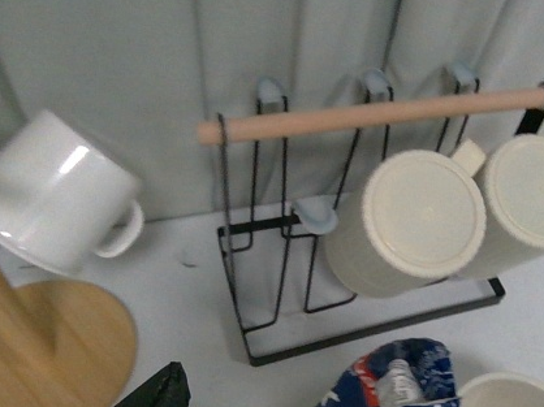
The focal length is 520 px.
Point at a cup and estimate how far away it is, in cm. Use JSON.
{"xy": [50, 199], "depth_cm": 26.5}
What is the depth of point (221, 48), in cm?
32.4
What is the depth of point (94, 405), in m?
0.347
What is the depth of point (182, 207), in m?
0.442
